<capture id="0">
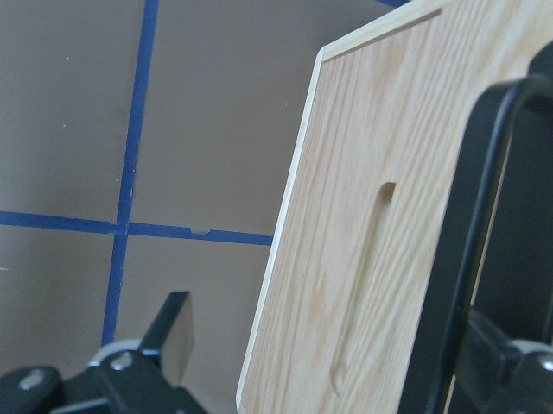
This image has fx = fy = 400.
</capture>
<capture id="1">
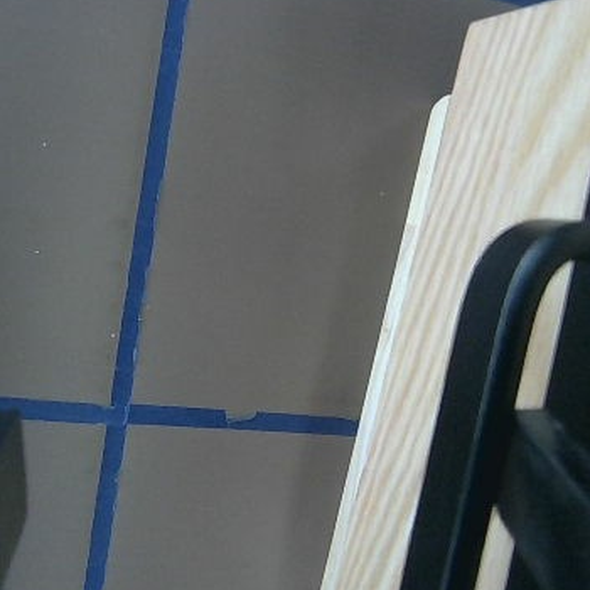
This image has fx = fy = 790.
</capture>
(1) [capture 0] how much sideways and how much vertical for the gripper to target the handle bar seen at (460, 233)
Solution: Right: 0.043 m / up: 0.037 m
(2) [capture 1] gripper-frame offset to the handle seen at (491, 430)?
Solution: Right: 0.040 m / up: 0.010 m / back: 0.019 m
